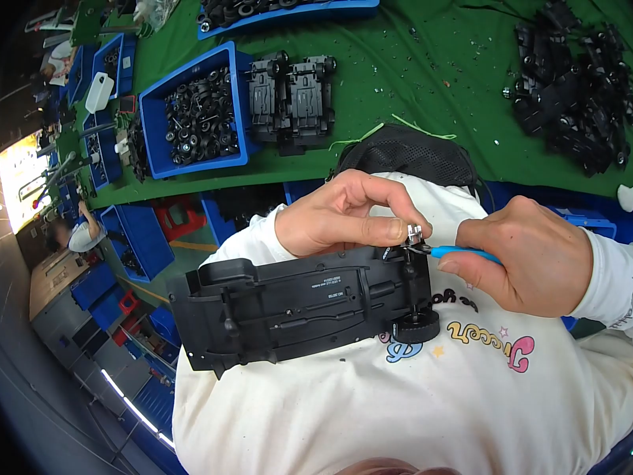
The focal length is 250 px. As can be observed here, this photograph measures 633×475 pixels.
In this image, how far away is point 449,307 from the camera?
177 mm

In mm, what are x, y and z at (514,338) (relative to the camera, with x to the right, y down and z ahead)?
(178, 95, 155)

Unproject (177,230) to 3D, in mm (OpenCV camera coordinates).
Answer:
(-1380, -62, 2143)

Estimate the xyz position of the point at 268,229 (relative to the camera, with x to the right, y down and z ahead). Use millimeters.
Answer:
(-42, -7, 213)

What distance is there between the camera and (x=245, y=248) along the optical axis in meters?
0.233

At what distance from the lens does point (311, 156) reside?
60.7cm

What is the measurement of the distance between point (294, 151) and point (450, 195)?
1.370 feet

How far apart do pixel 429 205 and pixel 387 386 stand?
0.753 feet

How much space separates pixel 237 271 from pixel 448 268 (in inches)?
5.52

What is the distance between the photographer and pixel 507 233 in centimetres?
10.9

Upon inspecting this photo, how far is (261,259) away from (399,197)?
0.443 feet

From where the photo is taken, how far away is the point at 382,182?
0.188 metres

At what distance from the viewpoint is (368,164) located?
39.0 cm

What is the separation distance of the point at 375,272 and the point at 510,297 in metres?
0.098

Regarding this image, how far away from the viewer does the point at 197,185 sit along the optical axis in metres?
0.849

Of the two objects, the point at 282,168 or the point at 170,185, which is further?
the point at 170,185

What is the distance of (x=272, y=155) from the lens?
0.645 meters

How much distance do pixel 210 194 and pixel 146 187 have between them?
34.8cm

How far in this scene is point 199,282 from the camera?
0.483 feet
